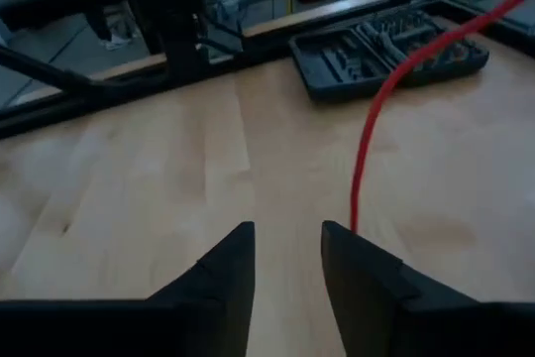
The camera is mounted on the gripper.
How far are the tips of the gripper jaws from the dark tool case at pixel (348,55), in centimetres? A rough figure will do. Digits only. 35
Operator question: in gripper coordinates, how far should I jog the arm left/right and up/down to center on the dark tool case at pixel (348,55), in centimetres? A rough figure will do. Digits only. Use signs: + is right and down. (10, -6)
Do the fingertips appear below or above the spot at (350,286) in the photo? above
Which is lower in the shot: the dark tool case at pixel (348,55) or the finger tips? the finger tips
